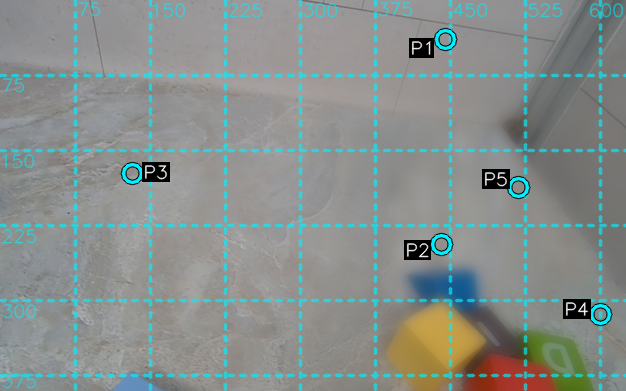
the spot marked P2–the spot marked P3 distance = 230 millimeters.
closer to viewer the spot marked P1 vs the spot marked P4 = The spot marked P4.
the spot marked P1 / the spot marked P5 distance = 168 millimeters.
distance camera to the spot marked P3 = 283 millimeters.
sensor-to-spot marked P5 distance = 360 millimeters.
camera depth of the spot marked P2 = 282 millimeters.
